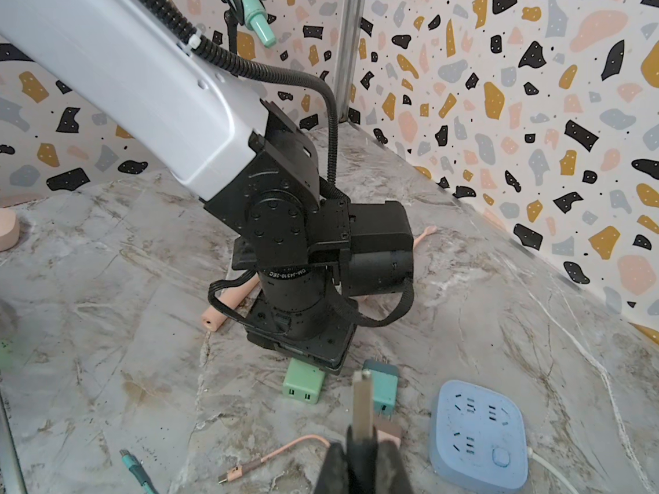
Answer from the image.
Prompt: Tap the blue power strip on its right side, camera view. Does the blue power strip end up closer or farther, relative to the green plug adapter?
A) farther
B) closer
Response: B

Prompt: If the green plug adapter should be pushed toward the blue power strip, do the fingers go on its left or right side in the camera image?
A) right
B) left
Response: B

